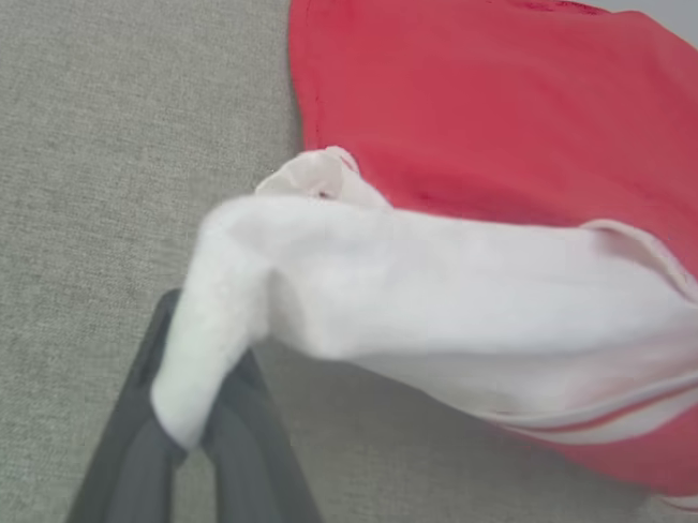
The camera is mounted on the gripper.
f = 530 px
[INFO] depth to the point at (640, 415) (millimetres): 121
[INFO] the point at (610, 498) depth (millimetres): 207
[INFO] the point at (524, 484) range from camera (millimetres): 195
